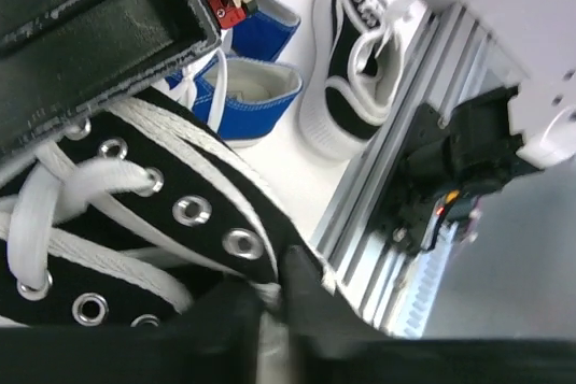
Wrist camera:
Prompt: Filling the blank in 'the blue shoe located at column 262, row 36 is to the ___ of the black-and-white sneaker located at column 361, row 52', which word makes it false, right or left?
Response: Right.

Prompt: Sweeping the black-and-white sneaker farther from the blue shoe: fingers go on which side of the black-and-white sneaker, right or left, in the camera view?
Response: Left.

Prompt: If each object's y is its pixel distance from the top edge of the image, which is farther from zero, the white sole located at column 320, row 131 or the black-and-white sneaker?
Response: The white sole.

